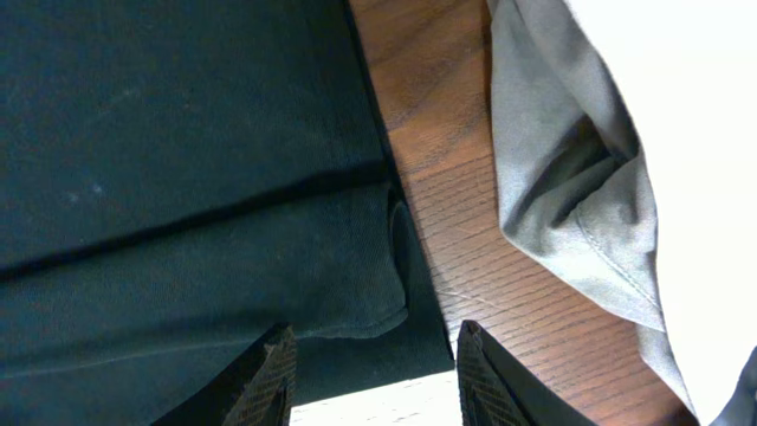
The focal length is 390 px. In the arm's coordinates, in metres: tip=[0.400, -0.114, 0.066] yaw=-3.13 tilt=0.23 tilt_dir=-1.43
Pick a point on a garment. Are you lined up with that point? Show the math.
Garment: pixel (580, 200)
Spot straight below the gripper: (380, 261)
Offset right in the image: about 0.069 m
Offset up in the image: about 0.031 m
Image right, in the arm's axes = (cos(yaw), sin(yaw)) = (cos(-3.13), sin(-3.13)) = (-1.000, -0.012)
Image up, in the arm's axes = (-sin(yaw), cos(yaw)) = (0.012, -1.000)
Move = offset right * image right + offset up * image up = 0.069 * (-1.000, -0.012) + 0.031 * (0.012, -1.000) = (-0.069, -0.032) m
New position = tip + move = (0.400, -0.114) + (-0.069, -0.032) = (0.331, -0.146) m
Distance to move = sqrt((-0.069)^2 + (-0.032)^2) = 0.076 m
Lined up (within 0.02 m)? 0.076 >= 0.02, so no
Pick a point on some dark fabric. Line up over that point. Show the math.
Dark fabric: pixel (206, 223)
Spot straight below the gripper: (380, 261)
Offset right in the image: about -0.078 m
Offset up in the image: about 0.014 m
Image right, in the arm's axes = (cos(yaw), sin(yaw)) = (cos(-3.13), sin(-3.13)) = (-1.000, -0.012)
Image up, in the arm's axes = (-sin(yaw), cos(yaw)) = (0.012, -1.000)
Move = offset right * image right + offset up * image up = -0.078 * (-1.000, -0.012) + 0.014 * (0.012, -1.000) = (0.078, -0.013) m
New position = tip + move = (0.400, -0.114) + (0.078, -0.013) = (0.478, -0.127) m
Distance to move = sqrt(0.078^2 + (-0.013)^2) = 0.079 m
Lined up before the move (within 0.02 m)? 0.079 >= 0.02, so no
